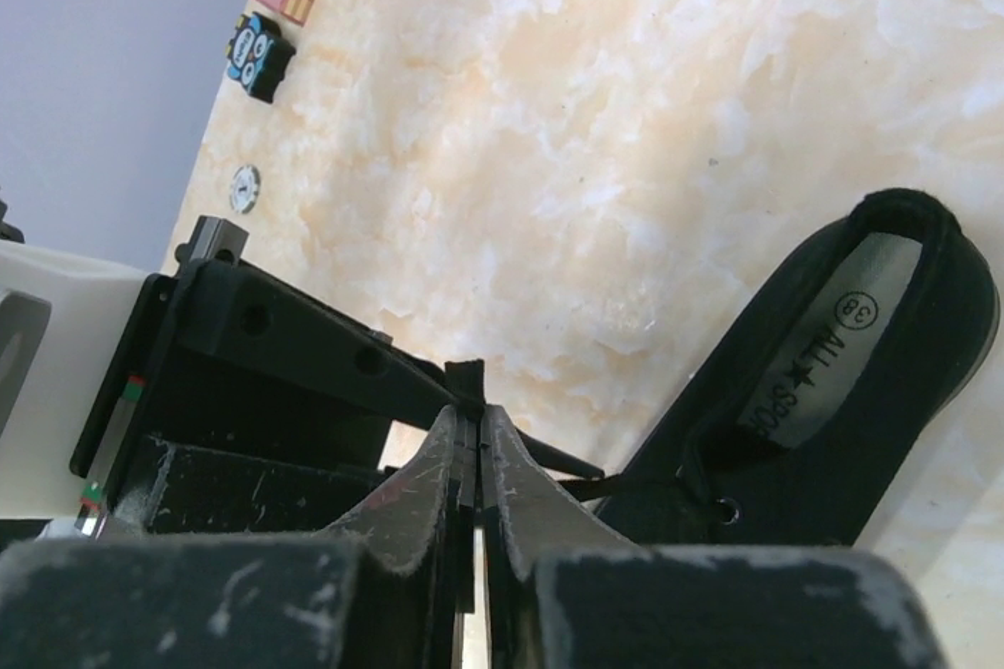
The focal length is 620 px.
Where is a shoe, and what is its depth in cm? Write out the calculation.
Pixel: (763, 465)
Endpoints: (730, 327), (899, 466)
Apparent span = sqrt((899 - 730)^2 + (466 - 327)^2) = 219 px
Actual span: about 6.5 cm
Distance from the camera = focal length * actual span / apparent span = 620 * 6.5 / 219 = 18.4 cm
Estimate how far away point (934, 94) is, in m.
0.212
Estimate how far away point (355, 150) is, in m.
0.413
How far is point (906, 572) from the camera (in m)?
0.206
